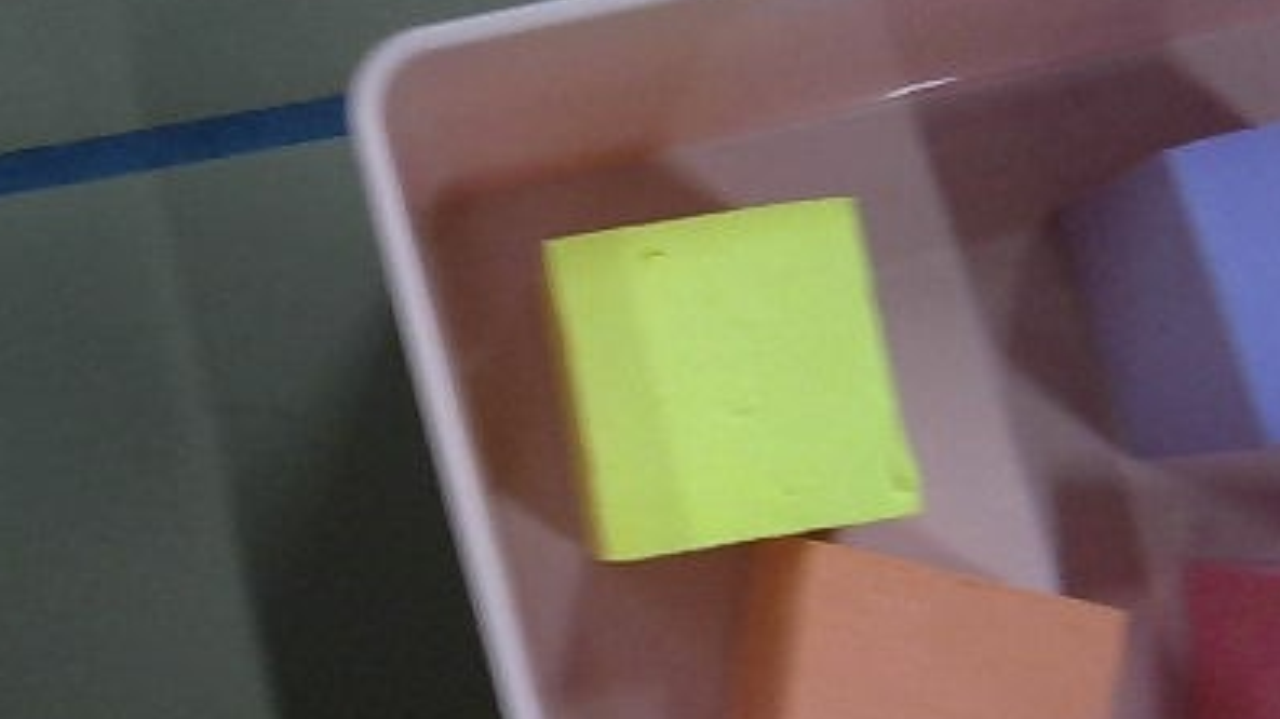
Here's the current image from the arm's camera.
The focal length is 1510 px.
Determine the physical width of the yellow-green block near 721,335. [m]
0.061

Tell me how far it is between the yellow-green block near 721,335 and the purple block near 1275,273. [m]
0.110

